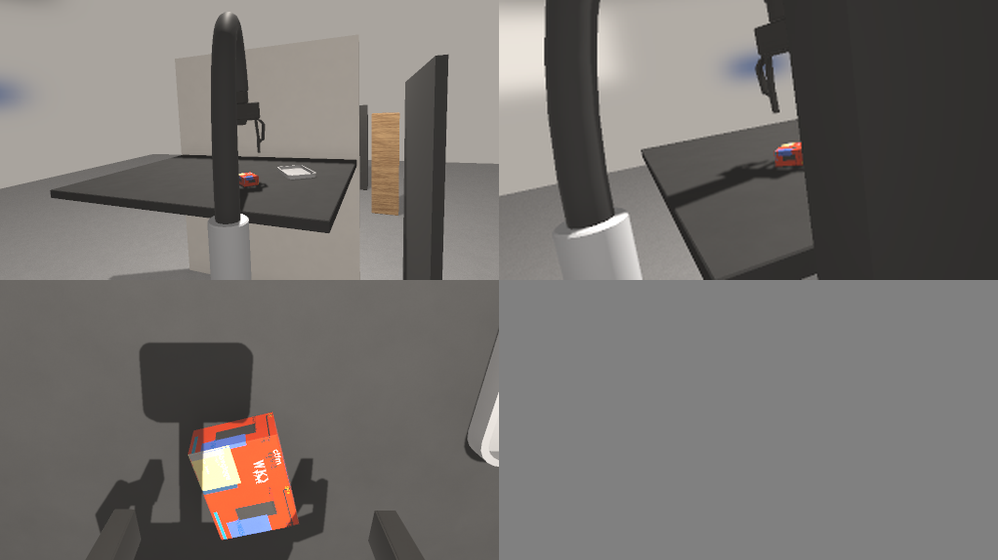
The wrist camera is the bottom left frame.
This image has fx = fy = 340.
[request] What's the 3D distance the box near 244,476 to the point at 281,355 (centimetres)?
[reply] 7.6 cm
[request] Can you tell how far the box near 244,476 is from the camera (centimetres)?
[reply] 20.7 cm
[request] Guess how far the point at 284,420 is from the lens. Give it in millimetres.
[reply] 224 mm
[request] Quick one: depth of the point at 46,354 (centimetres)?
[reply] 20.0 cm
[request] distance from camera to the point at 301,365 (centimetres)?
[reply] 20.7 cm
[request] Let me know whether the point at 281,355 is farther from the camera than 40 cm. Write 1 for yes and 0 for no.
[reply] 0
